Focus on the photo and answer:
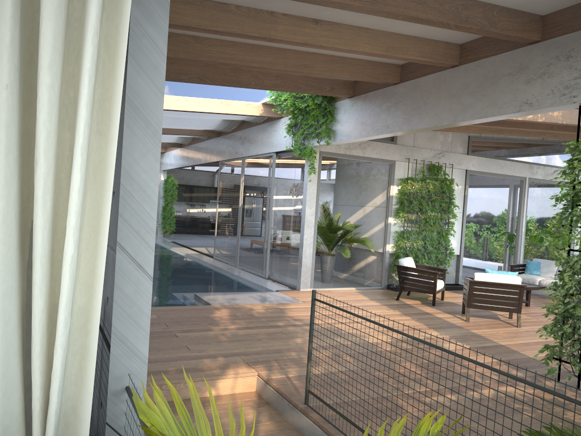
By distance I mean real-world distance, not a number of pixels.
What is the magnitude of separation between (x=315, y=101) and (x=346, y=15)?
3.31 meters

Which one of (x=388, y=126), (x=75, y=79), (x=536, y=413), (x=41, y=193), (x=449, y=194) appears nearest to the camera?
(x=41, y=193)

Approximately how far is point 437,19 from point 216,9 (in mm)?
2039

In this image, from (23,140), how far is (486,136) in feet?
37.2

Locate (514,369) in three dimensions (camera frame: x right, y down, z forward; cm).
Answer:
(237, 160, 533)

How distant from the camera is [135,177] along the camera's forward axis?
1.84m

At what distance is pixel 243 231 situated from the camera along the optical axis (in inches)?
482

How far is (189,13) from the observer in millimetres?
4644

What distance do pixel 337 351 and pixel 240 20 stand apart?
11.8 feet

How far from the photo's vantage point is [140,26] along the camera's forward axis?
5.98ft

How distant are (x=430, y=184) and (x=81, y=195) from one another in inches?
381

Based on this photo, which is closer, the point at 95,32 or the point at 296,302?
the point at 95,32

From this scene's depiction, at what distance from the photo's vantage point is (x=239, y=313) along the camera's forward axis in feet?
23.5

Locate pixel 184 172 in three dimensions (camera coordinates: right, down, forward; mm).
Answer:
(-5010, -2124, 23695)

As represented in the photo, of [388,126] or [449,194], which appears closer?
[388,126]

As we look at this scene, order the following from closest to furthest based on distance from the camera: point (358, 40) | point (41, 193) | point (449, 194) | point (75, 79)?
point (41, 193) < point (75, 79) < point (358, 40) < point (449, 194)

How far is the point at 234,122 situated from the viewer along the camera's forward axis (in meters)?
12.8

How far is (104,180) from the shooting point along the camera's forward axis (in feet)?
5.56

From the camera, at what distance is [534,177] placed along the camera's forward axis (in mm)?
12195

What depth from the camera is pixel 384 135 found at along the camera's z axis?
7509 millimetres

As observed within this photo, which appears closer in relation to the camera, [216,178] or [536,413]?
[536,413]

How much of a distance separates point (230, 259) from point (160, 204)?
881 cm

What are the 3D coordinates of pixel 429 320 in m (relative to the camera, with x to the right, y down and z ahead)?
(2.08, 1.53, 7.54)
